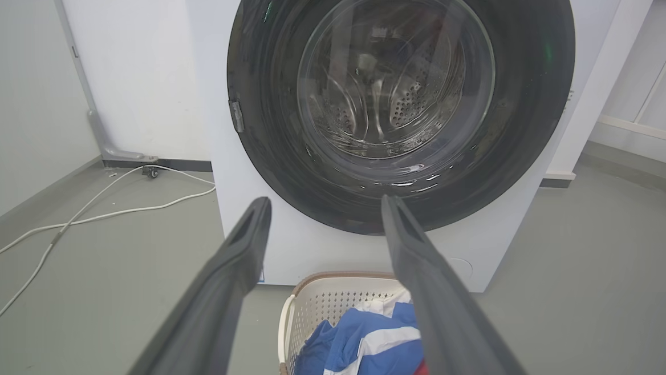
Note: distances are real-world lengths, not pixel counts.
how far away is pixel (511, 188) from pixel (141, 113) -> 122.2 centimeters.
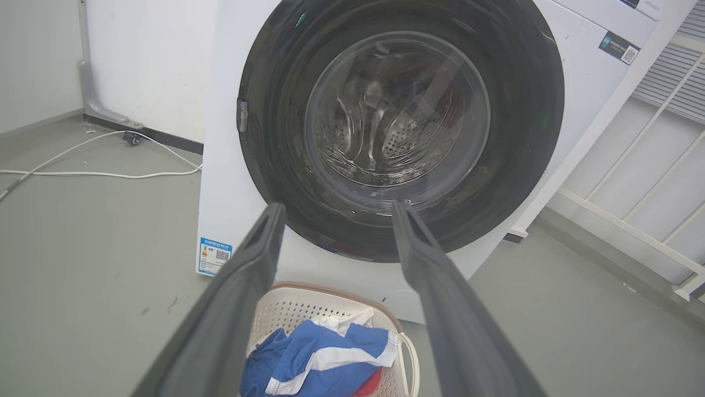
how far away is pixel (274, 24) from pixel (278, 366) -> 50.8 centimeters.
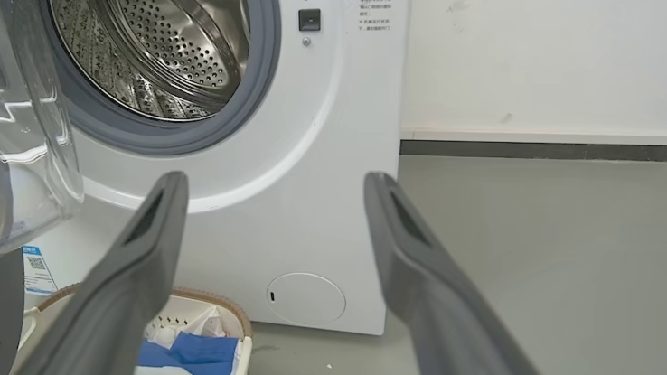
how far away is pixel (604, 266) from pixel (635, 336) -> 15.2 centimeters.
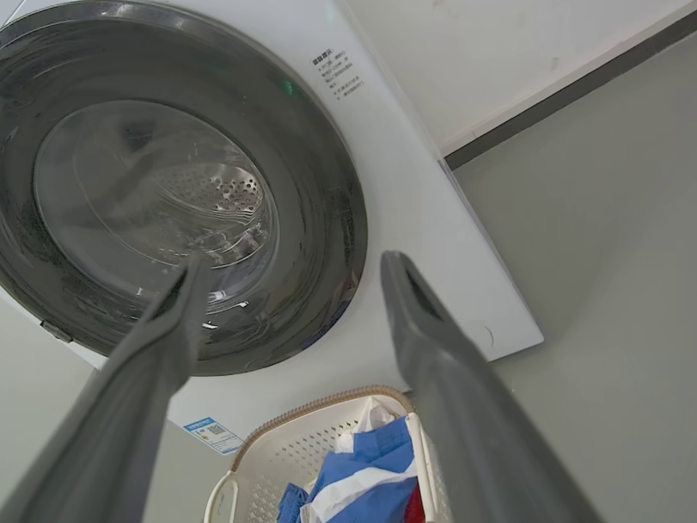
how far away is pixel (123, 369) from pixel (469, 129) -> 110.9 centimeters.
